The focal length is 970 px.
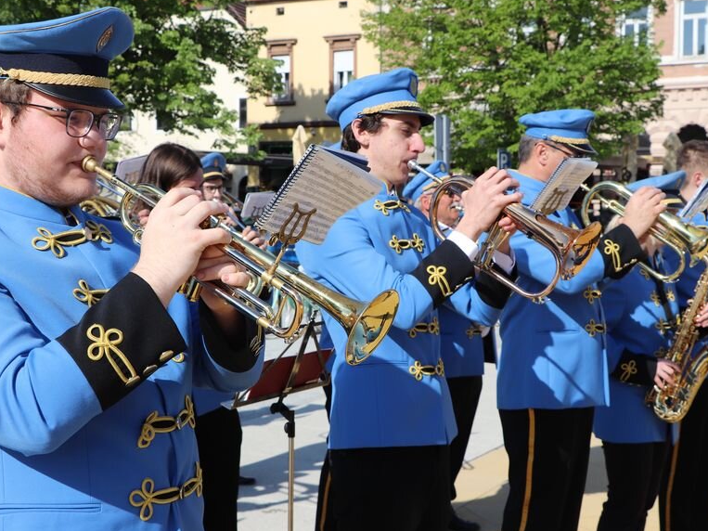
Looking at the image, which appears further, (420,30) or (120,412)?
(420,30)

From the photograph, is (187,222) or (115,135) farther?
(115,135)

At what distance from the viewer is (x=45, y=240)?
215cm

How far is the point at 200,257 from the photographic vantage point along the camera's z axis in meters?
2.09

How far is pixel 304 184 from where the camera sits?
8.67ft

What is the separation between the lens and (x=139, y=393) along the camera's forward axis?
2.17 meters

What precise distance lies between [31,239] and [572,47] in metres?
25.5

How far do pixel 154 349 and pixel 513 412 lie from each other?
255 centimetres

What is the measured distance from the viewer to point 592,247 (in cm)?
407

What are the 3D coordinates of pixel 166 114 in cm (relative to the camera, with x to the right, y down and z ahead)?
(-479, -385, 2497)

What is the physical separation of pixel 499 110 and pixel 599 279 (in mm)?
23162

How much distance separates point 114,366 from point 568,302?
2.76m

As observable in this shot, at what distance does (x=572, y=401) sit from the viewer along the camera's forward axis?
13.6 feet

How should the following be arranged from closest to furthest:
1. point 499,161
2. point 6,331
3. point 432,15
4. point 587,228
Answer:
point 6,331 → point 587,228 → point 499,161 → point 432,15

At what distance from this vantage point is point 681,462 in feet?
17.4

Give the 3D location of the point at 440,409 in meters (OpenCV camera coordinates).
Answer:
(0.31, 0.51, 3.47)

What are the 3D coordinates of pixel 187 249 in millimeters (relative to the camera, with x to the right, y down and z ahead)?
(-333, -33, 1961)

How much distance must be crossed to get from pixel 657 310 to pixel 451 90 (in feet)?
74.5

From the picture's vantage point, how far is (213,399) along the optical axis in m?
4.22

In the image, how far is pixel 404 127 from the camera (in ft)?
12.2

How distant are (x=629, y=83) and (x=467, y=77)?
4330mm

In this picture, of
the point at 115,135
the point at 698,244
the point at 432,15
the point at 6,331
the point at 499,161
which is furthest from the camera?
the point at 432,15
